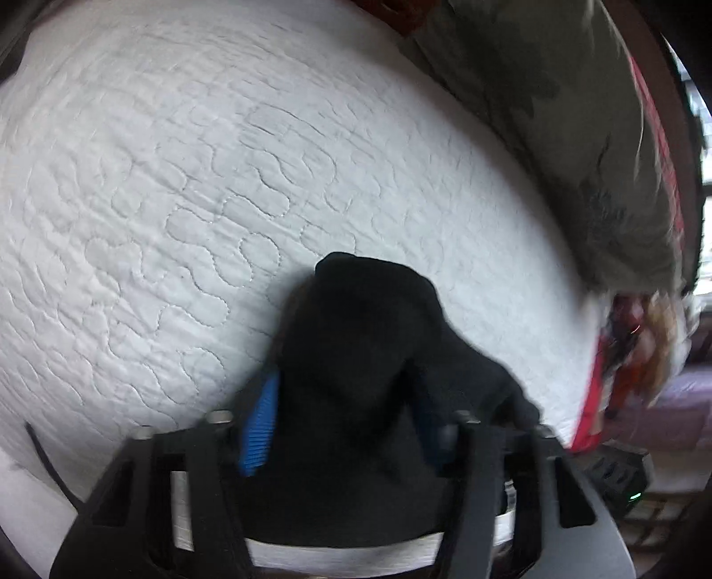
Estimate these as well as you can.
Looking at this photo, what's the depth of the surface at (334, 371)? about 4.2 inches
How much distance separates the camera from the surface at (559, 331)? about 10.5 inches
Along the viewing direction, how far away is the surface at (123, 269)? about 3.2 inches
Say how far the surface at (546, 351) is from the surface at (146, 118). about 15.1 inches
